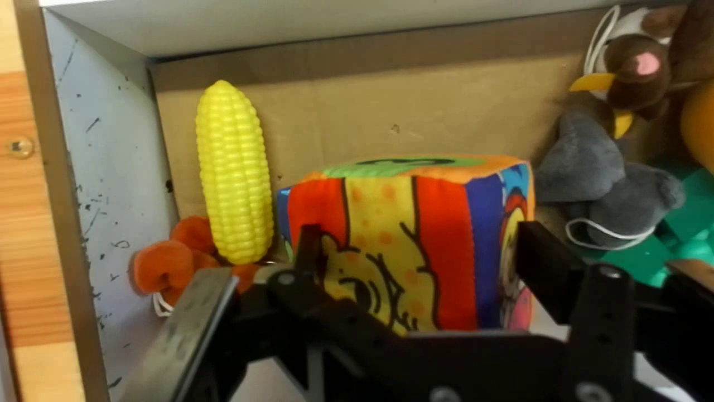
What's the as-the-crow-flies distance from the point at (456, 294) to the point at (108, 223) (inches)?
About 5.7 in.
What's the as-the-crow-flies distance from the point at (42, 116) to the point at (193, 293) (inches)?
About 3.6 in.
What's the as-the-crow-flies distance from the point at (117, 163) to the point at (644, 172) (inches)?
About 9.6 in.
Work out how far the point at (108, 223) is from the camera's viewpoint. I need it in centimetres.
The depth is 17.3 cm.
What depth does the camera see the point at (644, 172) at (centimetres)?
19.3 cm from the camera.
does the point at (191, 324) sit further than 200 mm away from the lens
No
